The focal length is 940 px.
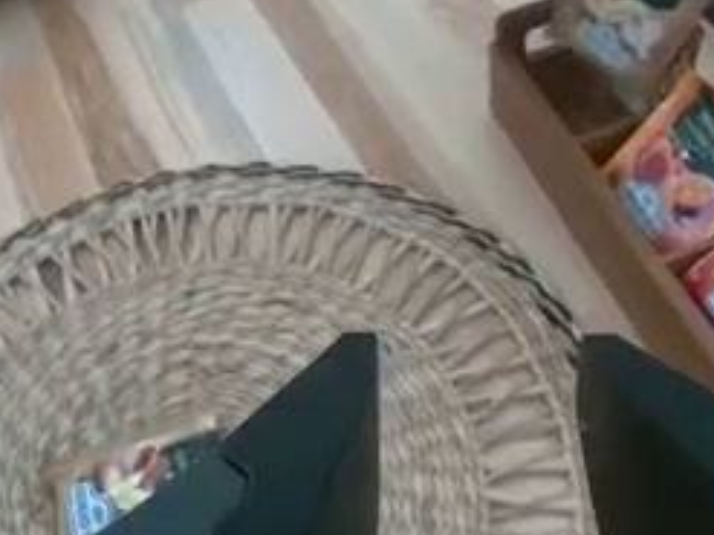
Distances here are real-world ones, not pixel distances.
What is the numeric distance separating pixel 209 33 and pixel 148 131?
0.291 feet

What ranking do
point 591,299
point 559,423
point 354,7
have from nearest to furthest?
point 559,423 → point 591,299 → point 354,7

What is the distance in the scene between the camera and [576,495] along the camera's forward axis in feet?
1.234

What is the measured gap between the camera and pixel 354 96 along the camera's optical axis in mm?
540

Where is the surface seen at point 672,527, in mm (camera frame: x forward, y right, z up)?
(80, 27, -22)

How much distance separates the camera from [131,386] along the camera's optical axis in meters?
0.433

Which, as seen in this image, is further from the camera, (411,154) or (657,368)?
(411,154)

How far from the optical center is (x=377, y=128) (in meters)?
0.521

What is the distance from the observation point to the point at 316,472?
73 mm

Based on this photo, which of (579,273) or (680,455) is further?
(579,273)

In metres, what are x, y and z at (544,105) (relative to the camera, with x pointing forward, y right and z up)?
(0.453, 0.092, 0.079)

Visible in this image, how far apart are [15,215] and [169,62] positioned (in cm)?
13.5

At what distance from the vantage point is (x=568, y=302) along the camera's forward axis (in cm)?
43.8

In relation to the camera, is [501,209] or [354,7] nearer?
[501,209]

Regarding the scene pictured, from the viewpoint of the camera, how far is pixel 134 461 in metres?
0.407

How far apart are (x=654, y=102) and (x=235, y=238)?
0.216 m

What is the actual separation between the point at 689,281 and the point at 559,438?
0.279 ft

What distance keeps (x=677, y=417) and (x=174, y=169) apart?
46.0 centimetres

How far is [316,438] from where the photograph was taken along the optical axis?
79 millimetres

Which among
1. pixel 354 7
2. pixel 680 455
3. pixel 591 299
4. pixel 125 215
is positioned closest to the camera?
pixel 680 455

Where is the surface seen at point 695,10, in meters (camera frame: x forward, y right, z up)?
(0.411, 0.152, 0.116)

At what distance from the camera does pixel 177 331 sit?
17.65 inches

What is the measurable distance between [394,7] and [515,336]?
258 mm
